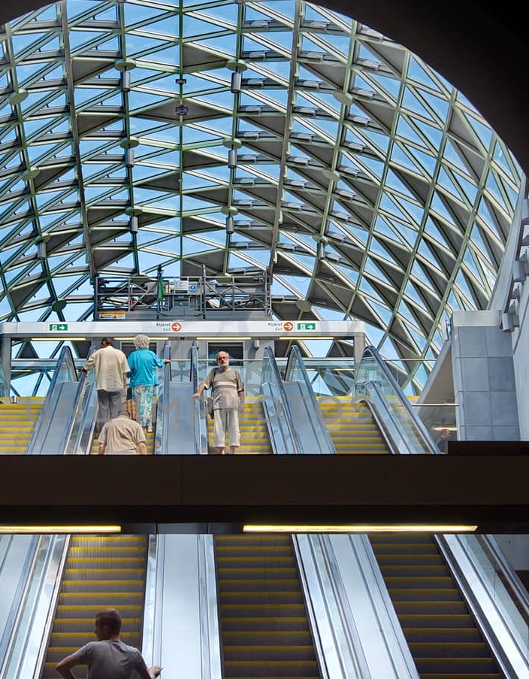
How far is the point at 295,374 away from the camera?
19.3m

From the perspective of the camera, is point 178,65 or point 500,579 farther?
point 178,65

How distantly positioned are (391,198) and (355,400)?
21.7 m

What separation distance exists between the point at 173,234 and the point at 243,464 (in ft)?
135

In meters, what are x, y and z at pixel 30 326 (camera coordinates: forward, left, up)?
(31.08, 6.34, 0.35)

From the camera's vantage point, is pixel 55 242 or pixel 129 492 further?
pixel 55 242

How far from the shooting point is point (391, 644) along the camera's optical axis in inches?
422

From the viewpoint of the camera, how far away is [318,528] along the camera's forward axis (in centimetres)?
879

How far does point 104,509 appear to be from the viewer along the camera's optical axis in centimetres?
836

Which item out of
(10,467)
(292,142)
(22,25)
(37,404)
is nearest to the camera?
(10,467)

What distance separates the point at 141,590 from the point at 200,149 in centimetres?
3160

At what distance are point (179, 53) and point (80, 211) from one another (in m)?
10.4

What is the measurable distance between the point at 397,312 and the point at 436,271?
21.7 ft

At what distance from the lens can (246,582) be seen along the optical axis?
13.1 metres

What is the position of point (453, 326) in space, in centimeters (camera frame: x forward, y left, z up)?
(2359, -379, 25)

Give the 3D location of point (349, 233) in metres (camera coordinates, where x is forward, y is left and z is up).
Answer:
(44.76, -3.24, 4.03)

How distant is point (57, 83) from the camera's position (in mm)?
36034

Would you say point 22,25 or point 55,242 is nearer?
point 22,25

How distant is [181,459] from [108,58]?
97.5 ft

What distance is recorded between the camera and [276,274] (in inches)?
2017

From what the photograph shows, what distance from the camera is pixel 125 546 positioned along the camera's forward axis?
45.2 ft

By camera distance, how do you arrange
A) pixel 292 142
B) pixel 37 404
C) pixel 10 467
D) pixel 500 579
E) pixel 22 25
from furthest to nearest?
pixel 292 142, pixel 22 25, pixel 37 404, pixel 500 579, pixel 10 467

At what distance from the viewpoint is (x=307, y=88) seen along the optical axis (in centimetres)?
3690
